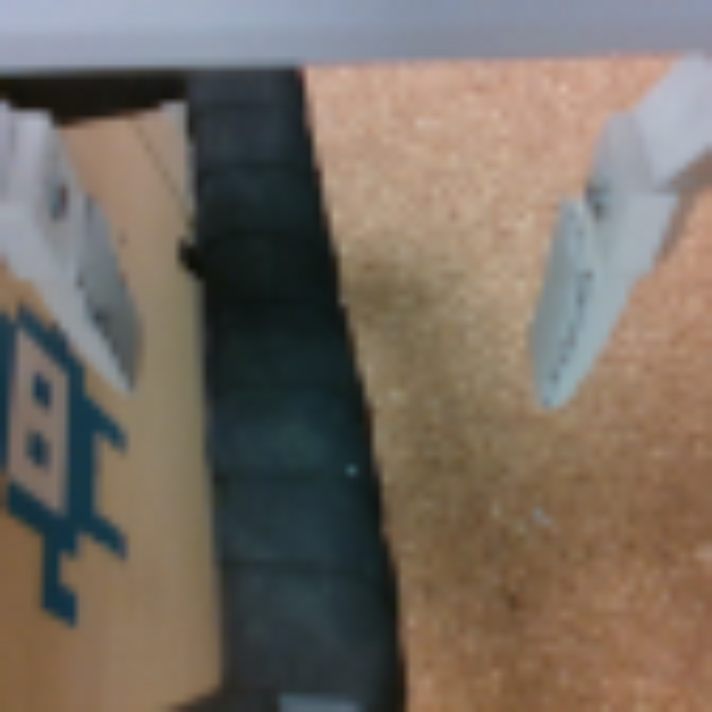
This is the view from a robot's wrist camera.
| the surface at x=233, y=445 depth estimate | 0.152m |
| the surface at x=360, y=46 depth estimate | 0.079m |
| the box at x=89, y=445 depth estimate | 0.224m |
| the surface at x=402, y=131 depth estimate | 0.394m |
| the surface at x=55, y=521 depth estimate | 0.199m |
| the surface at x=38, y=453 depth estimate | 0.198m |
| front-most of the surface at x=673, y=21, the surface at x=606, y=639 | the surface at x=673, y=21 |
